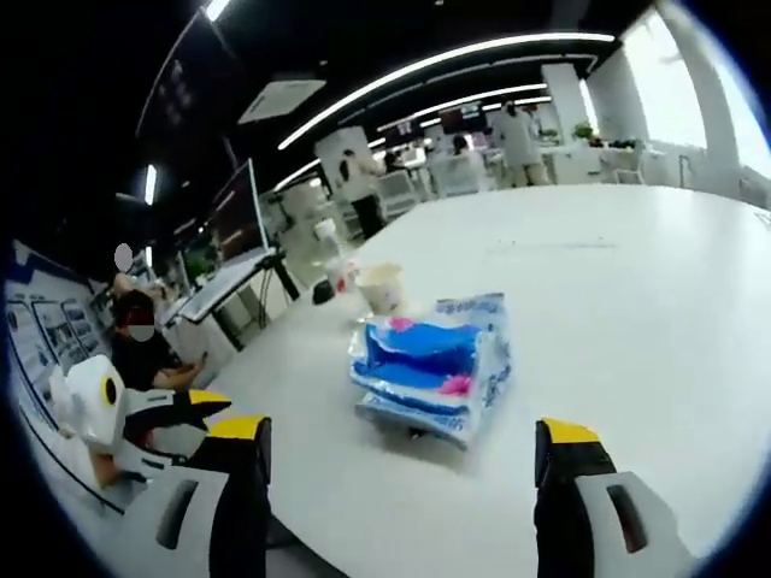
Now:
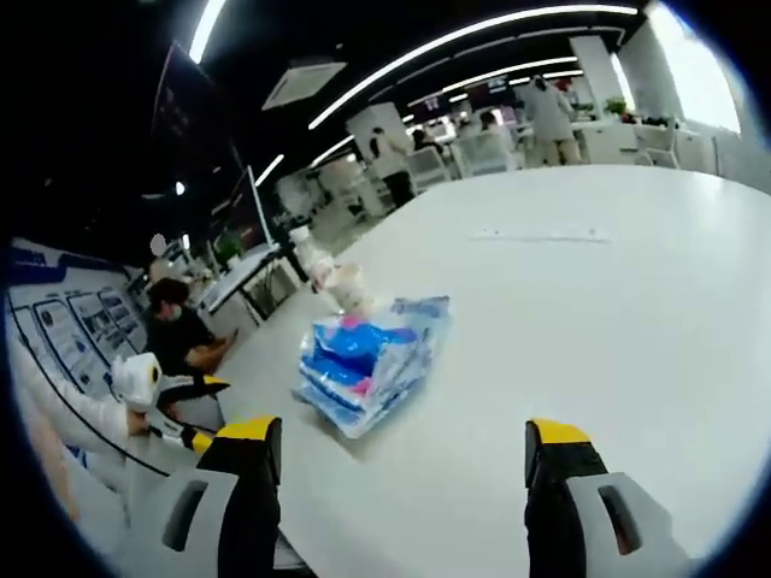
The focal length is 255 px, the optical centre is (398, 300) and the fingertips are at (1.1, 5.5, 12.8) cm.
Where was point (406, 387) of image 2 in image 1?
[499, 380]
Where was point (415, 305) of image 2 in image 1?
[466, 303]
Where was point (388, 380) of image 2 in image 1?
[485, 375]
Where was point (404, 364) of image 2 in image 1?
[494, 356]
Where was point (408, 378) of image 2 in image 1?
[497, 372]
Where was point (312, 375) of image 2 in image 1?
[369, 383]
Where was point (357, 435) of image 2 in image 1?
[470, 440]
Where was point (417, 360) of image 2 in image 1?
[501, 352]
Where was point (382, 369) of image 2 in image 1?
[482, 362]
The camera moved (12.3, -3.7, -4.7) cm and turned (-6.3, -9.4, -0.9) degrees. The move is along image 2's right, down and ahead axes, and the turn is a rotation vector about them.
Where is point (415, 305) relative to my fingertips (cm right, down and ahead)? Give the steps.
Match in image 1: (466, 303)
Lens distortion: small
Corrected for the turn = (466, 303) rotated by (6.3, 9.4, 0.9) degrees = (514, 276)
Shift in x = 514 - 415 = 99 px
Pixels from centre = 514 - 398 = 116 px
Depth = (focal length * move right - pixels from centre * move ahead) / shift = (255 * 12.3 - 116 * (-4.7)) / 99 = (3136.5 - (-545.2)) / 99 = 3681.7 / 99 = 37.2 cm
Right of the camera = (x - centre x) * depth / focal length = (415 - 398) * 37.2 / 255 = 2.5 cm
Down from the camera = (y - centre y) * depth / focal length = (305 - 300) * 37.2 / 255 = 0.7 cm
Offset = (right, down, depth) - fingertips = (2.5, 0.7, 37.2) - (1.1, 5.5, 12.8) = (1.4, -4.8, 24.4) cm
Is that point where the fingertips would close? no
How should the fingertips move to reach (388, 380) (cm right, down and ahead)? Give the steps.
Match in image 1: (485, 375)
Lens distortion: small
Corrected for the turn = (485, 375) rotated by (6.3, 9.4, 0.9) degrees = (531, 351)
Shift in x = 531 - 388 = 143 px
Pixels from centre = 531 - 398 = 133 px
Depth = (focal length * move right - pixels from centre * move ahead) / shift = (255 * 12.3 - 133 * (-4.7)) / 143 = (3136.5 - (-625.1)) / 143 = 3761.6 / 143 = 26.3 cm
Right of the camera ~ -1.1 cm
Down from the camera ~ 8.6 cm
Offset = (right, down, depth) - fingertips = (-1.1, 8.6, 26.3) - (1.1, 5.5, 12.8) = (-2.2, 3.1, 13.5) cm
Is that point where the fingertips would close? no
